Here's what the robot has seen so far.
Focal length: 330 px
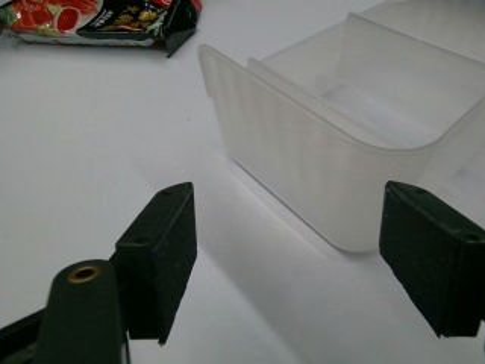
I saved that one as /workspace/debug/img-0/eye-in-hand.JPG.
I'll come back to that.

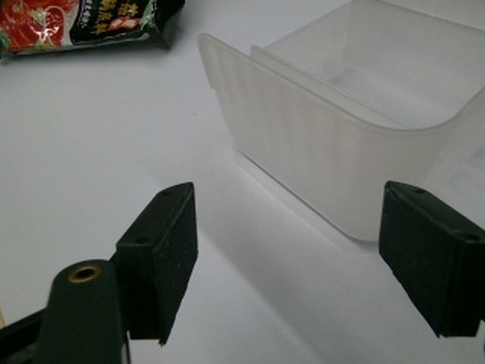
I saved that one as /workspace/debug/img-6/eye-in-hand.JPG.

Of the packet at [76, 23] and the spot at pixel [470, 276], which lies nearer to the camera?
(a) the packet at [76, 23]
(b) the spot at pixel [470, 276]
(b)
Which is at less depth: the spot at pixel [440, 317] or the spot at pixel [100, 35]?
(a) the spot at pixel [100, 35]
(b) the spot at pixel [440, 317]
(b)
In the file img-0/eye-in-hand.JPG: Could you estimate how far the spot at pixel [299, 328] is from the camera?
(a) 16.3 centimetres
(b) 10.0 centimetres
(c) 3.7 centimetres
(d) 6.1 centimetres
(a)
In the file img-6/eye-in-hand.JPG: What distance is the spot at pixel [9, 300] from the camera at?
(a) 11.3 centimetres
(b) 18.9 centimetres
(b)
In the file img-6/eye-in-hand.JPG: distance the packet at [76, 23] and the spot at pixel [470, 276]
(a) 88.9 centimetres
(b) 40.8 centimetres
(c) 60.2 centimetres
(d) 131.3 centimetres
(b)
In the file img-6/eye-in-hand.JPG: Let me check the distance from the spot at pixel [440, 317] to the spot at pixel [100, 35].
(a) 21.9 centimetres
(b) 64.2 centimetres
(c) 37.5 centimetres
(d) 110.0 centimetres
(c)
